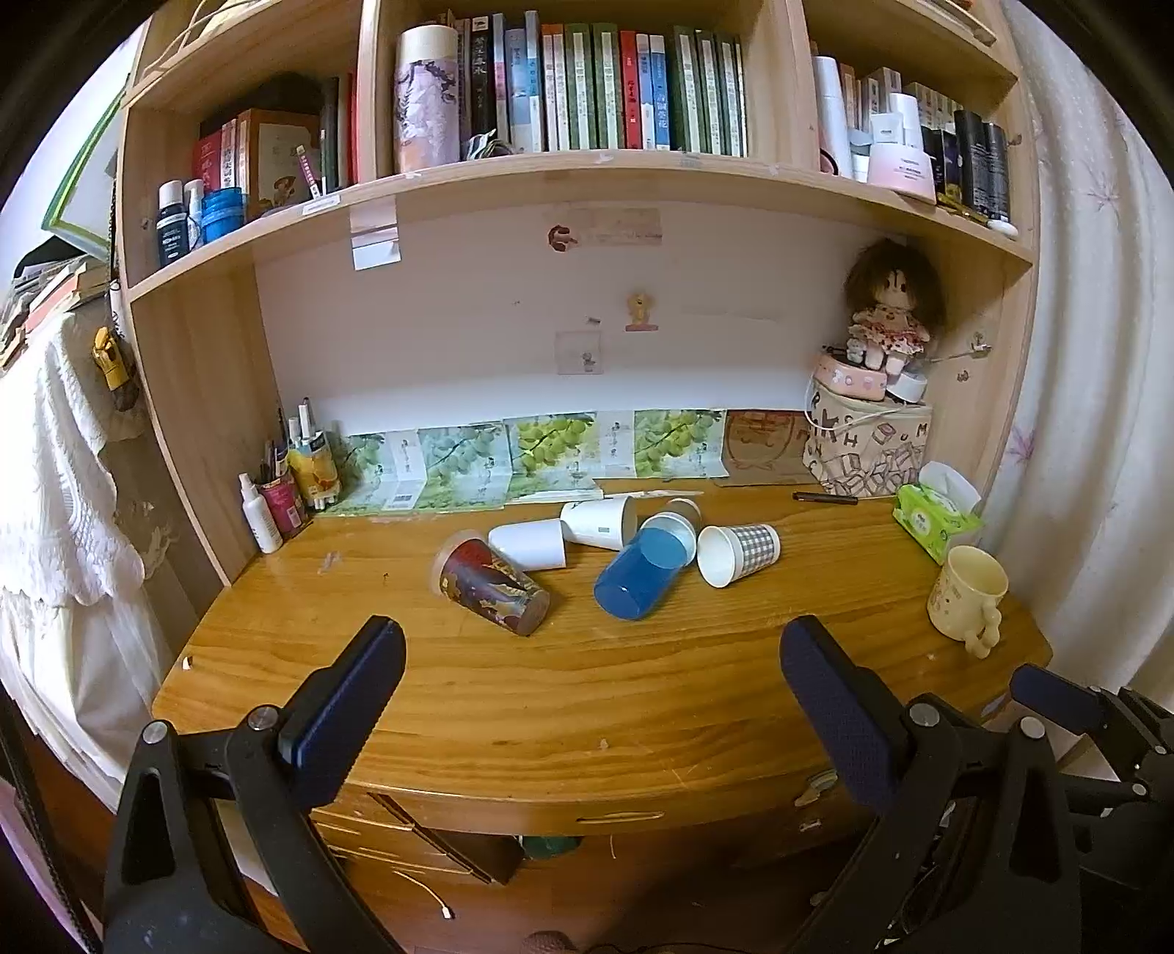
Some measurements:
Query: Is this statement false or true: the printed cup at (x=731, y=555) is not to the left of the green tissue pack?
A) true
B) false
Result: B) false
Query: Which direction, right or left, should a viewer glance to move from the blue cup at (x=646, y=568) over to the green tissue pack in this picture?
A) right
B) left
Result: A) right
